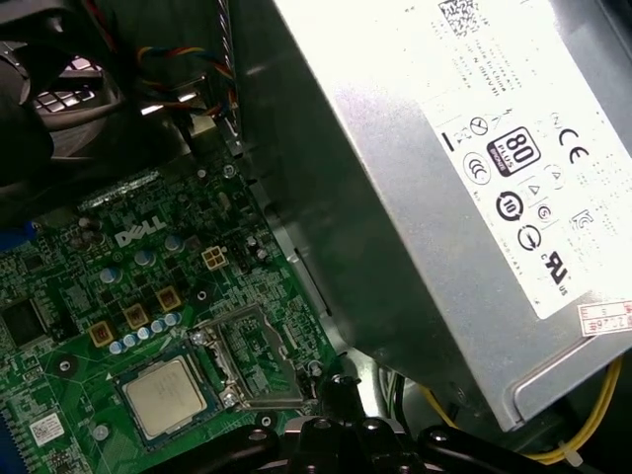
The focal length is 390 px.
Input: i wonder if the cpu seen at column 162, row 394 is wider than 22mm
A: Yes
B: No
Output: A
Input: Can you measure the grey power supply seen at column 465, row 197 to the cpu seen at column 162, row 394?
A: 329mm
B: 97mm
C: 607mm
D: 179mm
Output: D
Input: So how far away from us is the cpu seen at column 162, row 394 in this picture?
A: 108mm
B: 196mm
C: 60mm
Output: B
